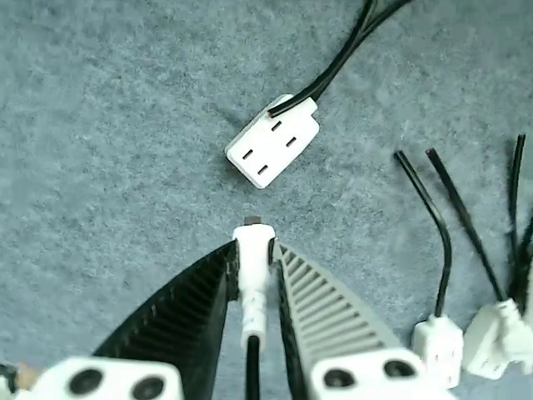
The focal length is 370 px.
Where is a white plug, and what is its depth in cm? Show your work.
Position in the image: (269, 142)
Endpoints: (241, 172), (312, 100)
Apparent span = √((312 - 241)² + (172 - 100)²) = 101 px
True span ≈ 5.7 cm
Distance = focal length × true span / apparent span = 370 × 5.7 / 101 = 20.9 cm
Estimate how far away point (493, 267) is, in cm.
27.5
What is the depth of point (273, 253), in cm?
12.6
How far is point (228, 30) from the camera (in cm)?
20.7
